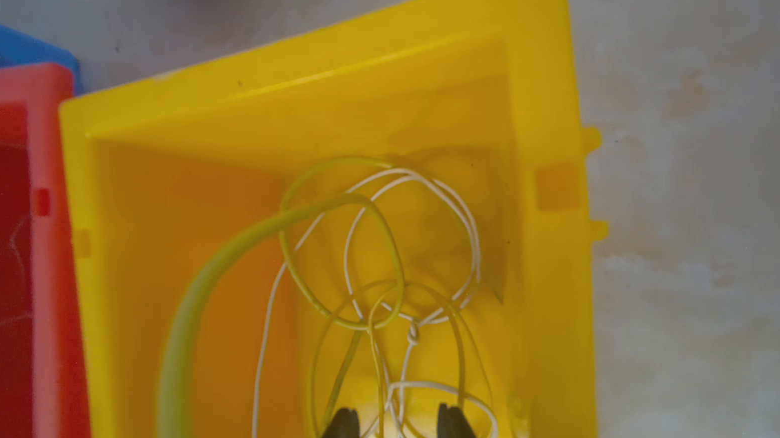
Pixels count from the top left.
| lateral and vertical TCP move to the yellow bin near (289, 79) | left: 1.0 in, up: 3.2 in |
| the yellow bin near (289, 79) approach depth from the gripper tips | 0.6 in |
